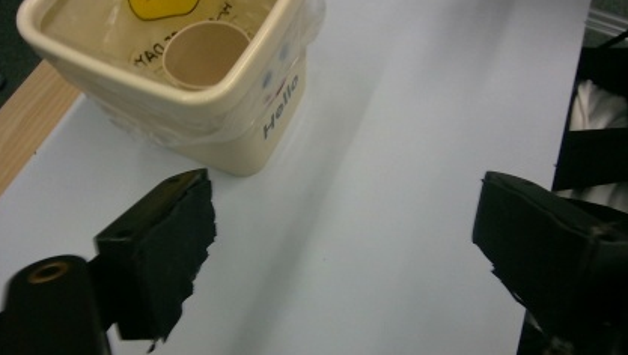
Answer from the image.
Depth estimate for the bin near [220, 110], please. In centimetres, please. Return JSON.

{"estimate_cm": 20.1}

how far apart the bin near [220, 110] and pixel [511, 116]
In centimetres, please. Return JSON.

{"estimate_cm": 30.6}

how far is pixel [264, 211] from pixel [274, 230] in real life
In centimetres, please. Return JSON.

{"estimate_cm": 2.2}

